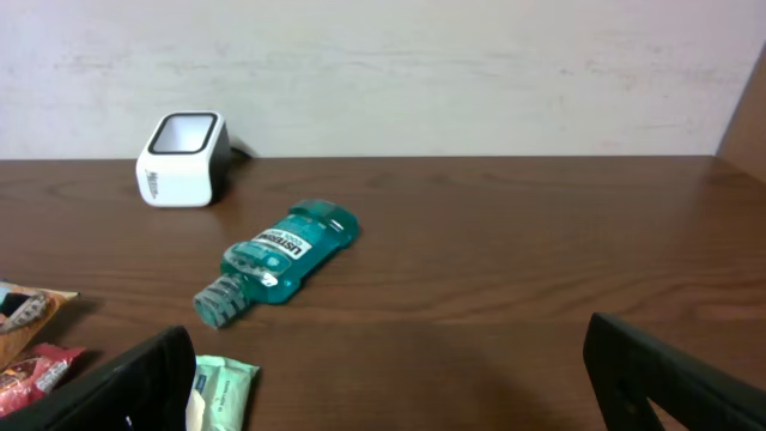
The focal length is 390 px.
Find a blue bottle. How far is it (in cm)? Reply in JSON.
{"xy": [267, 262], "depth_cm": 33.4}
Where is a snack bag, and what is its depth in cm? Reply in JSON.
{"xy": [30, 304], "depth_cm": 28.6}
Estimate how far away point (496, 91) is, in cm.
55.8
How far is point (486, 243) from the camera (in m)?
0.42
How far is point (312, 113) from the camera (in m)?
0.58
